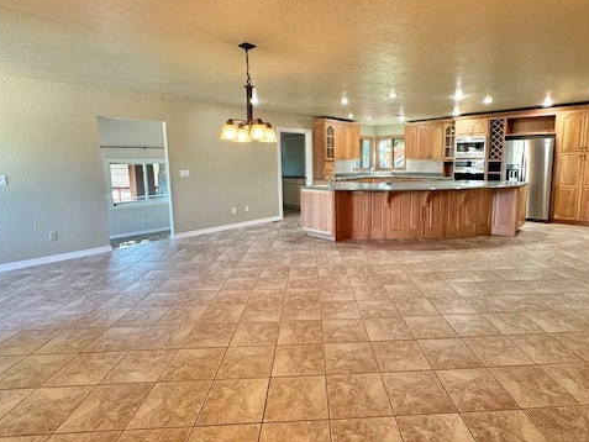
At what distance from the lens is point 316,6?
6.98 ft

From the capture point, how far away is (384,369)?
2.12 metres

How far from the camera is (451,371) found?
6.77 ft

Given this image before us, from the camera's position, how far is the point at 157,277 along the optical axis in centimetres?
412

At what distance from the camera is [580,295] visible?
2.99 m

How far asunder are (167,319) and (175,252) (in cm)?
230

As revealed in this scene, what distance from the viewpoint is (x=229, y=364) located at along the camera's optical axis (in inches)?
90.6

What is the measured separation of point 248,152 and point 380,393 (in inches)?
219

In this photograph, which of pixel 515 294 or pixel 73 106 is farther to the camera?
pixel 73 106

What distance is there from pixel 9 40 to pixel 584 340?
5.14 metres

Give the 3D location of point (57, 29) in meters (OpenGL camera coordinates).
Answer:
(-1.81, 1.49, -2.68)

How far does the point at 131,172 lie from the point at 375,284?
21.6ft

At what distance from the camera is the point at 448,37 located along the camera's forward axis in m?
2.61

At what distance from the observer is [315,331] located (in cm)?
264

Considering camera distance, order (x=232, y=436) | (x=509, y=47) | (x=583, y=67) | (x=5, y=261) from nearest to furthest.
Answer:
1. (x=232, y=436)
2. (x=509, y=47)
3. (x=583, y=67)
4. (x=5, y=261)

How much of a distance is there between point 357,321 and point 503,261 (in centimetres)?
258

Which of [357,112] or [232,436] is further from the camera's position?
[357,112]

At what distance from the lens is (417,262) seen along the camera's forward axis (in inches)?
165

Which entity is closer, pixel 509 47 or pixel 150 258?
pixel 509 47

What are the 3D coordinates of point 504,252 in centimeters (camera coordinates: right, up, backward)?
(298, -44, -446)

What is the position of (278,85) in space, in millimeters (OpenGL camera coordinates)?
(-202, 1875, -4519)

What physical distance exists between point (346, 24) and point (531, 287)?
3.11 m

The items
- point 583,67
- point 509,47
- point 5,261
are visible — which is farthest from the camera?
point 5,261
